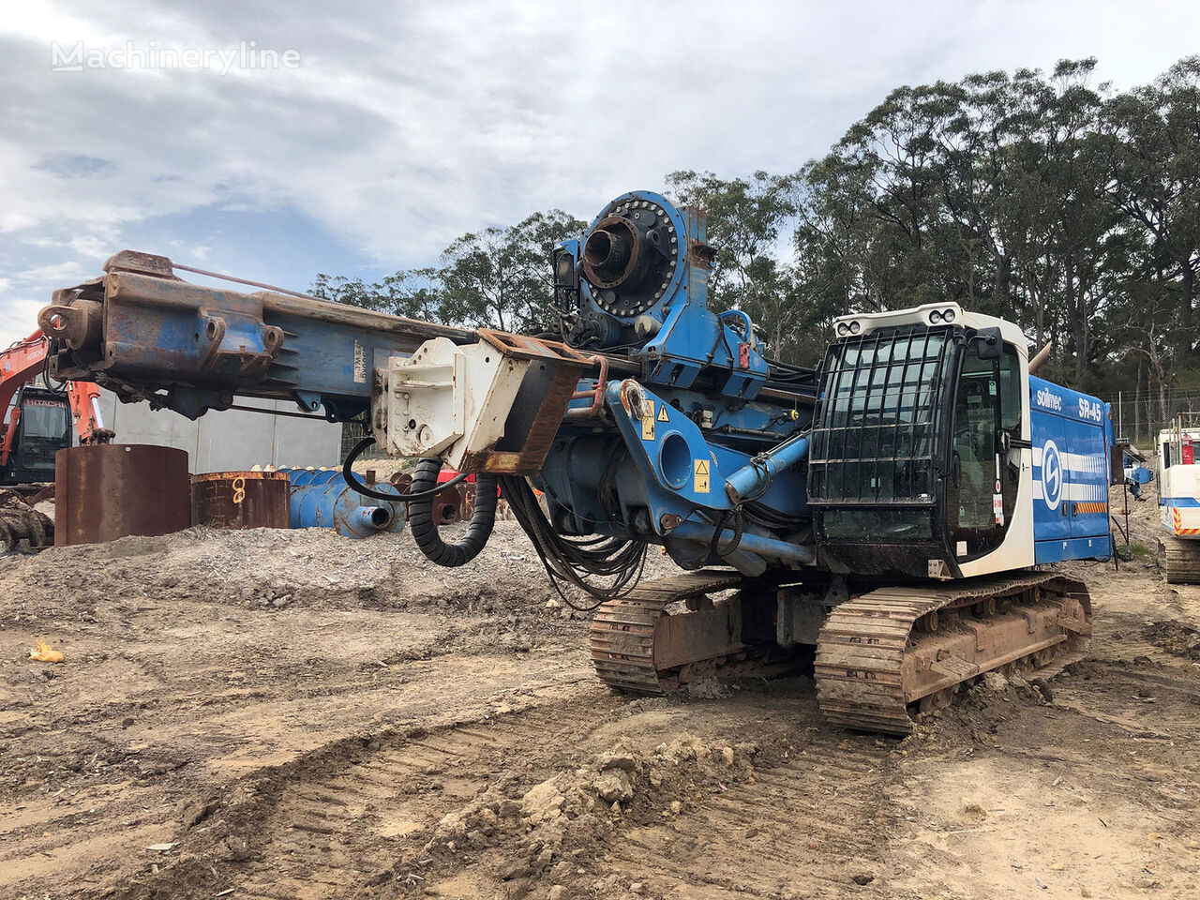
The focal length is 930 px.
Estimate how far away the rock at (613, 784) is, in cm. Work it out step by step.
Endpoints: (592, 786), (631, 786)
Real span: about 18.1 cm
Span in the image = 631 - 592 = 39 px
Distance from the camera = focal length * real span / span in the image = 930 * 18.1 / 39 = 431.6 cm
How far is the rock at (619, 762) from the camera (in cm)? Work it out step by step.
Endpoints: (598, 761), (636, 761)
Real span: about 18.5 cm
Span in the image = 636 - 598 = 38 px
Distance from the camera = focal length * real span / span in the image = 930 * 18.5 / 38 = 452.8 cm
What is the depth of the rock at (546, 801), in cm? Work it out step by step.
Endpoints: (521, 811), (563, 795)
Real span: about 19.9 cm
Span in the image = sqrt((563 - 521)^2 + (811 - 795)^2) = 45 px
Distance from the camera = focal length * real span / span in the image = 930 * 19.9 / 45 = 411.3 cm
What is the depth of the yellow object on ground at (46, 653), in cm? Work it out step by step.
Endpoints: (29, 650), (64, 655)
Real span: about 30.8 cm
Span in the image = sqrt((64 - 29)^2 + (655 - 650)^2) = 35 px
Distance from the camera = focal length * real span / span in the image = 930 * 30.8 / 35 = 818.4 cm
